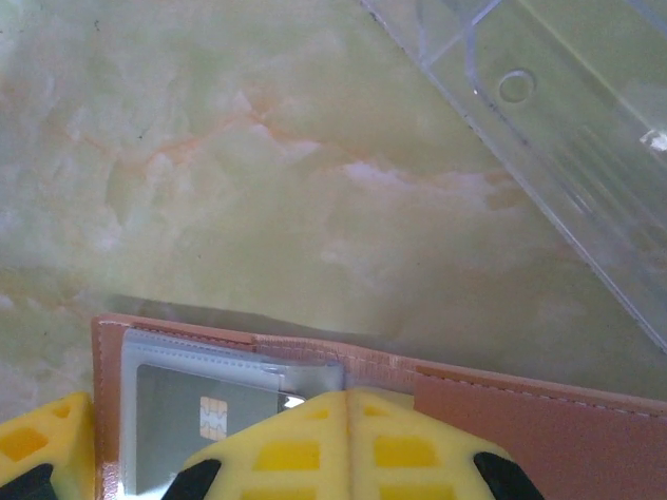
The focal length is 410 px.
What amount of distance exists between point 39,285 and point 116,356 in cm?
4.9

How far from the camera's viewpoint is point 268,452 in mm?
71

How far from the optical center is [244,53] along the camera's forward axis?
0.115 metres

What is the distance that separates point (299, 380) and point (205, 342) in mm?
31

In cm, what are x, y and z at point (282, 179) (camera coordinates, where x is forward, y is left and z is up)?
(11.1, 1.4, 1.9)

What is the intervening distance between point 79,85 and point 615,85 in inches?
6.16

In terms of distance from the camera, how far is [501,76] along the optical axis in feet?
0.295

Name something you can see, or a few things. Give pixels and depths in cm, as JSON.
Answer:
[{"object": "chip", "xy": [213, 418], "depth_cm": 11.1}, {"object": "card holder", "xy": [547, 444], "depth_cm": 8.6}]

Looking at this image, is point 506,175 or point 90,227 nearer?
point 506,175

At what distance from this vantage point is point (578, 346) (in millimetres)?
85

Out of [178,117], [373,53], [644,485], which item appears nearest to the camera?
[644,485]

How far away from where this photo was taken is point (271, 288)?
4.43 inches

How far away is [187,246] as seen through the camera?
0.123m

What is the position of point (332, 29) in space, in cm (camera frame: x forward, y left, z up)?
(10.5, 0.0, 5.7)

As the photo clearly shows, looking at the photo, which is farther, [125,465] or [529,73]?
[125,465]

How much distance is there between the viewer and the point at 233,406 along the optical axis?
108 millimetres

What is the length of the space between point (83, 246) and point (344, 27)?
0.359 ft

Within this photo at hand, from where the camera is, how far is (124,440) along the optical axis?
12.4 cm
